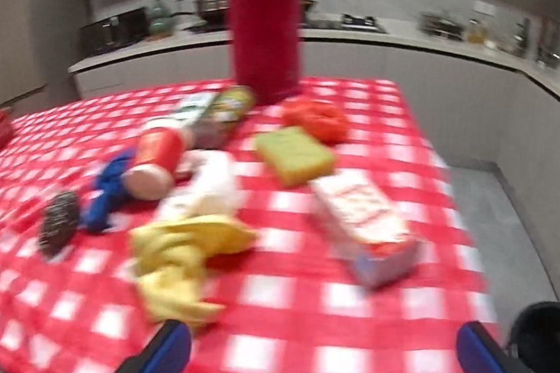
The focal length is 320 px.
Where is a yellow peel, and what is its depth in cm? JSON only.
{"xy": [185, 258], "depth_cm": 21.7}
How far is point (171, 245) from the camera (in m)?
0.21
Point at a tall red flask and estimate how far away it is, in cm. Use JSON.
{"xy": [265, 5], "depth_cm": 38.9}
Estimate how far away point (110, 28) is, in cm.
141.7
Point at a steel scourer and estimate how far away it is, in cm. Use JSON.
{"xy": [58, 224], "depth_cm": 25.6}
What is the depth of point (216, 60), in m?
1.53
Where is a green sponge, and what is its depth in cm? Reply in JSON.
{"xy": [293, 155], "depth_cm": 35.1}
